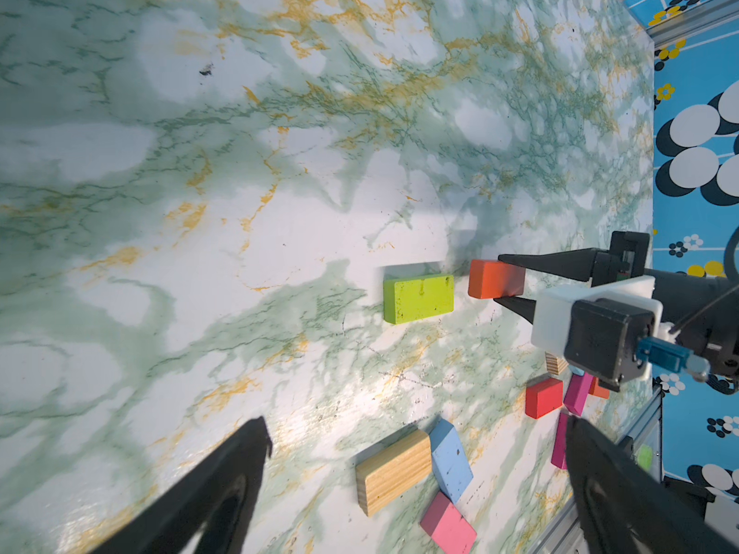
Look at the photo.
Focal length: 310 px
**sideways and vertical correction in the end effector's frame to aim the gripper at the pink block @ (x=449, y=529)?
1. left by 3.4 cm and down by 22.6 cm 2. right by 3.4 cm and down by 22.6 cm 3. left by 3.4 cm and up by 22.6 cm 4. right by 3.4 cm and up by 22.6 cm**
2

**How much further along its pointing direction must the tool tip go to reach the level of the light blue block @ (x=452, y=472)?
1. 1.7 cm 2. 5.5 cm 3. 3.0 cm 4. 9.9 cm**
4

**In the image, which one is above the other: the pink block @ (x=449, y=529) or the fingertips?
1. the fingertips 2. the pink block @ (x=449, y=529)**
1

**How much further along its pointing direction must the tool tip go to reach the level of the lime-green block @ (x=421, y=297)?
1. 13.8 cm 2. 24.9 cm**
1

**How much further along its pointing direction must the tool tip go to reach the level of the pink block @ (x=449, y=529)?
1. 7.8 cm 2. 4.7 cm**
1

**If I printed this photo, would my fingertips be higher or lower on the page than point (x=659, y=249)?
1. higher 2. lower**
2

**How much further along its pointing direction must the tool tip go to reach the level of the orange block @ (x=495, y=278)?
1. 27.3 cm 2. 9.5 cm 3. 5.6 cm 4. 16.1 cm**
4

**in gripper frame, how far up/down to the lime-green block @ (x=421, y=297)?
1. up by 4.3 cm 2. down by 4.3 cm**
2

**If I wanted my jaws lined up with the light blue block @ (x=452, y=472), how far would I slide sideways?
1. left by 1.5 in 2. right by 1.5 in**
2

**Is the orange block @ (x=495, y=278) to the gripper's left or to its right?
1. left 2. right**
2

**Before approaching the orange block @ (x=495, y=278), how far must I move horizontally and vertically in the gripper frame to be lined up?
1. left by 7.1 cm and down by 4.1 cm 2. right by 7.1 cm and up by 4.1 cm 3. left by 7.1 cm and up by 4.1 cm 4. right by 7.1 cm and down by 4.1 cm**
4

